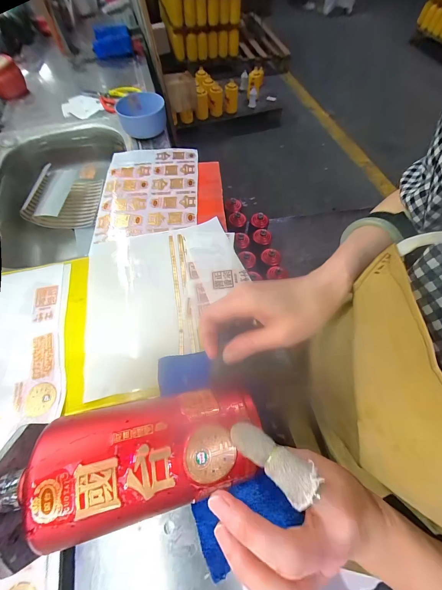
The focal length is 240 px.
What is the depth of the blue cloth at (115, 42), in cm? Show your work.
Endpoints: (92, 43), (132, 43)
Physical span ~ 12.8 cm
Apparent span = 132 - 92 = 40 px
Depth = focal length * physical span / apparent span = 240 * 12.8 / 40 = 76.8 cm
